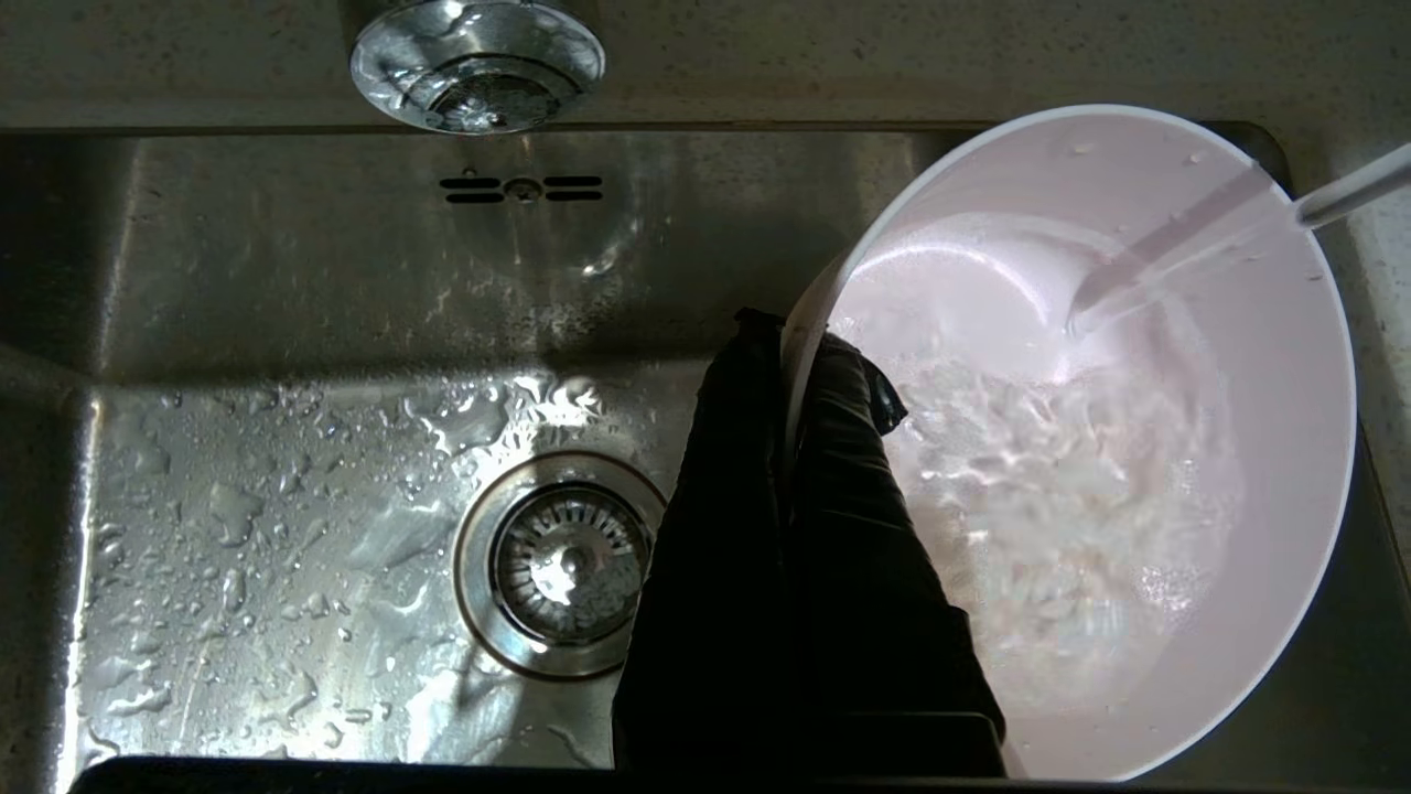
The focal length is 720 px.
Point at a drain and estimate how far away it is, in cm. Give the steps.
Location: (566, 516)
Edges: (523, 669), (580, 453)
Size in pixels = √((580 - 523)² + (669 - 453)²) = 223 px
Actual size ≈ 11.5 cm
Distance = focal length · actual size / size in pixels = 720 · 11.5 / 223 = 37.1 cm
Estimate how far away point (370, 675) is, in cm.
35.9
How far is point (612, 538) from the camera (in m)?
0.389
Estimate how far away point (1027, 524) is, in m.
0.172
